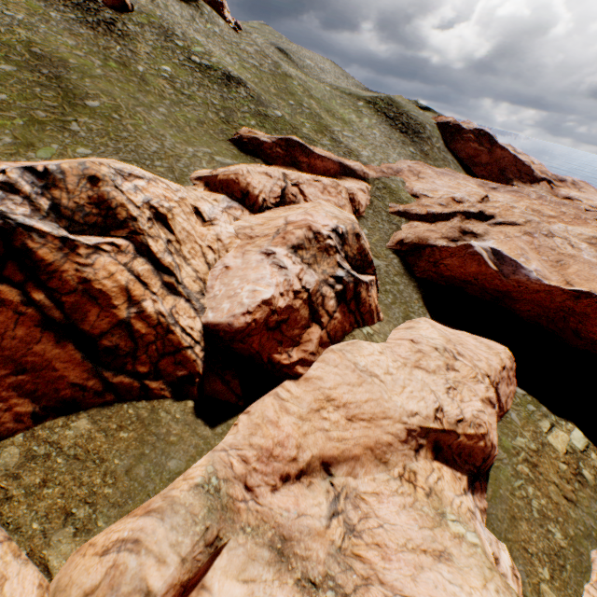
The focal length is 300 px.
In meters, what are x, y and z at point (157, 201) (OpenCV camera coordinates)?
(-8.12, -5.54, 17.14)

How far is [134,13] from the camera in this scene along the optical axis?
1527 inches

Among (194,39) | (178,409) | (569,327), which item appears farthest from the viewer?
(194,39)

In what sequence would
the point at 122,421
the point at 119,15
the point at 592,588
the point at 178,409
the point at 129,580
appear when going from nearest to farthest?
the point at 129,580, the point at 122,421, the point at 178,409, the point at 592,588, the point at 119,15

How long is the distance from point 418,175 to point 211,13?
44.1m

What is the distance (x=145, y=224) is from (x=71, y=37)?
111 feet

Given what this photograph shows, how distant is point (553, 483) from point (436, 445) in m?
11.9

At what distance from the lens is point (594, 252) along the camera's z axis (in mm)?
35625

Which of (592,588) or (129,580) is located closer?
(129,580)

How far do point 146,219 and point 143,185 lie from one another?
8.16 ft

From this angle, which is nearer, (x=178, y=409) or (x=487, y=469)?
(x=178, y=409)

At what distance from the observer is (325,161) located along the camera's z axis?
35.9 meters

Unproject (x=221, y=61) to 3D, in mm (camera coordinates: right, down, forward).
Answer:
(-10997, -33925, 42656)

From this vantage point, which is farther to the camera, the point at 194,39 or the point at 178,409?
the point at 194,39

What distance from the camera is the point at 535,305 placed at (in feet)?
98.7

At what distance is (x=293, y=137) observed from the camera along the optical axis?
1384 inches

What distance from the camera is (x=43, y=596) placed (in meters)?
9.95

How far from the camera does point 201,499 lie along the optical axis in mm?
12297

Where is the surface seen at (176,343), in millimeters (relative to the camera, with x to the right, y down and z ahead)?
(-6318, 2348, 15492)

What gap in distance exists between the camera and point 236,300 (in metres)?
17.0

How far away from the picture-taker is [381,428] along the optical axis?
16812 millimetres

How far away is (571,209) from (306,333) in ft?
183

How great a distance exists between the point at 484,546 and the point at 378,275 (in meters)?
20.9
